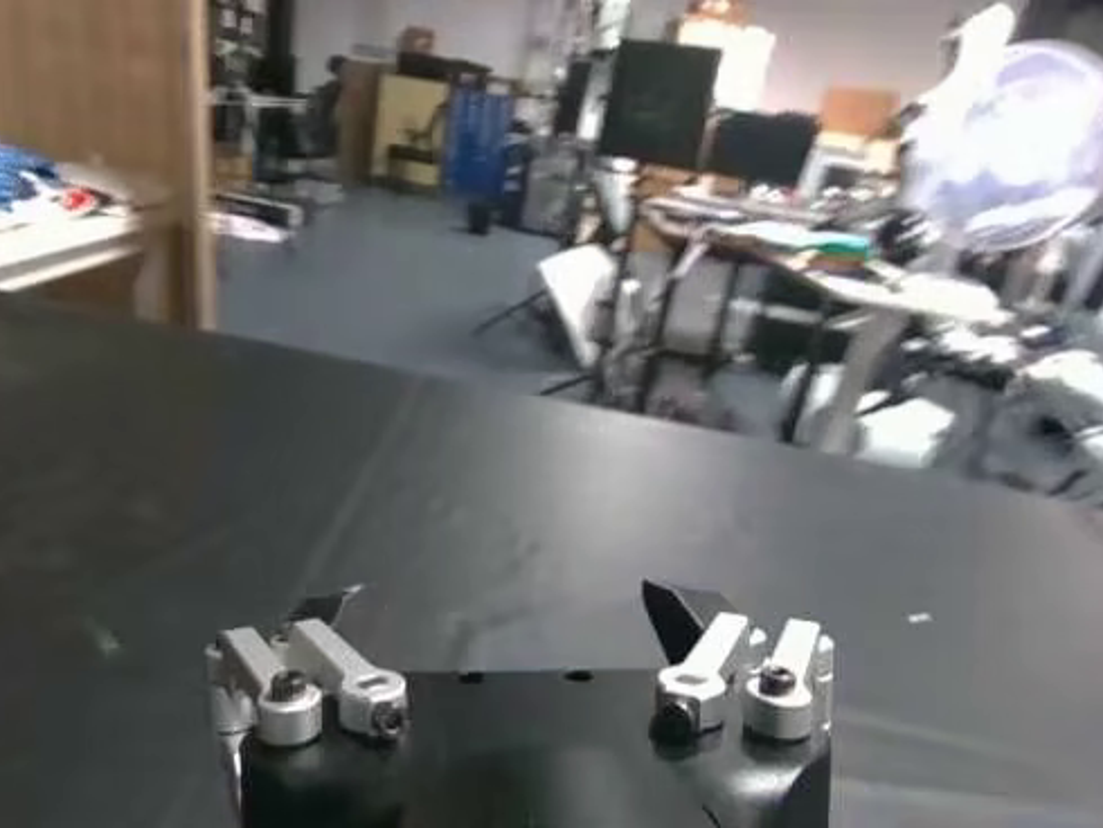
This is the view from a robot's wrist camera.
Question: For my lab report, what is the width of the white fan at (1020, 133) in cm? Number only.
Answer: 28.0

Question: Please compare the black table at (491, 518) and the white fan at (1020, 133) and say which is nearer to the camera.
Answer: black table

